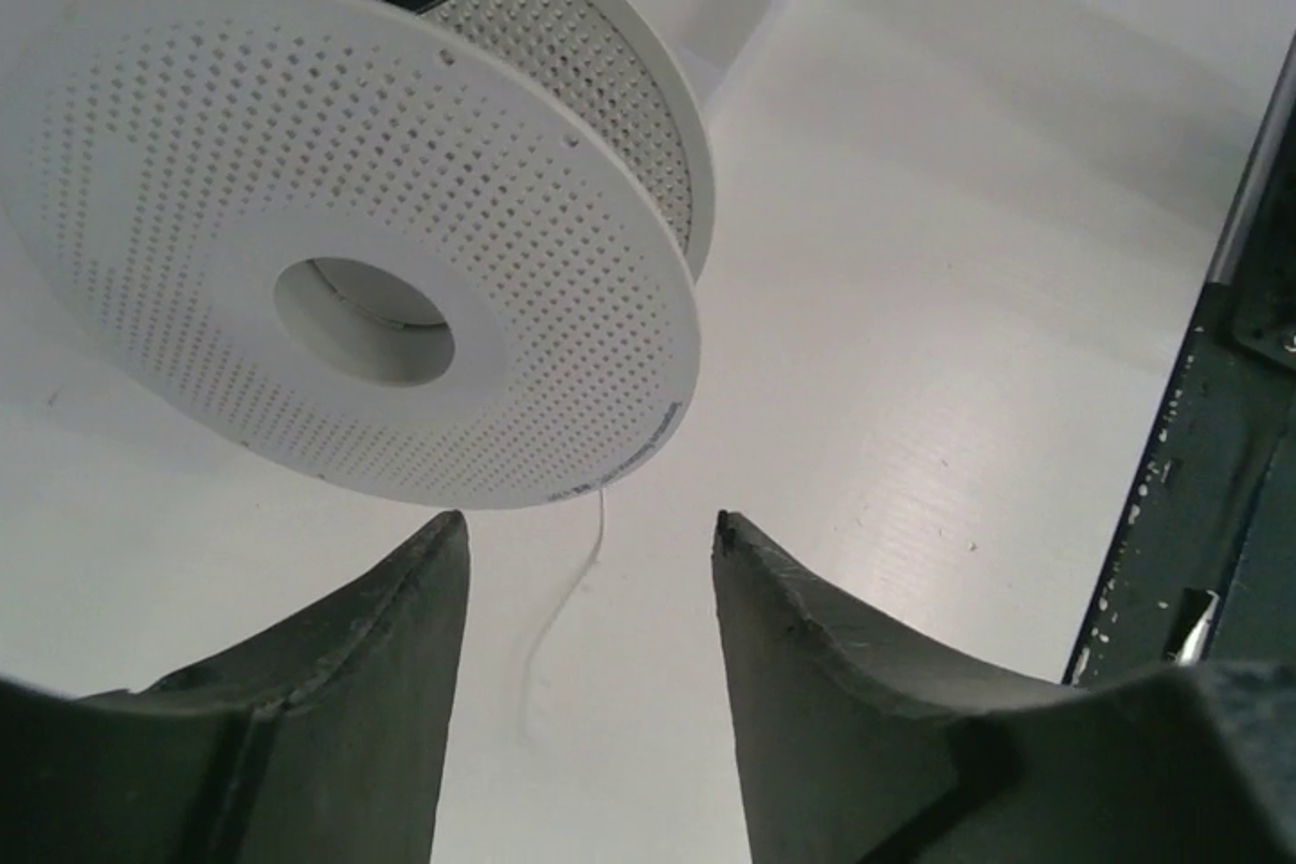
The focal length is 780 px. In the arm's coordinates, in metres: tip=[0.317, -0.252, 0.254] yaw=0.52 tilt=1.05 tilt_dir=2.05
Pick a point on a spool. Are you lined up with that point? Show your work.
Spool: pixel (357, 202)
Spot straight below the gripper: (565, 552)
Gap right in the image: about -0.054 m
Gap up in the image: about 0.078 m
Image right, in the arm's axes = (cos(yaw), sin(yaw)) = (cos(0.52), sin(0.52)) = (0.868, 0.497)
Image up, in the arm's axes = (-sin(yaw), cos(yaw)) = (-0.497, 0.868)
Move = gap right * image right + gap up * image up = -0.054 * (0.868, 0.497) + 0.078 * (-0.497, 0.868) = (-0.086, 0.041) m
Goal = tip + move = (0.317, -0.252) + (-0.086, 0.041) = (0.231, -0.211) m
Length of the move = sqrt((-0.086)^2 + 0.041^2) = 0.095 m
Lined up (within 0.02 m)? 0.095 >= 0.02, so no
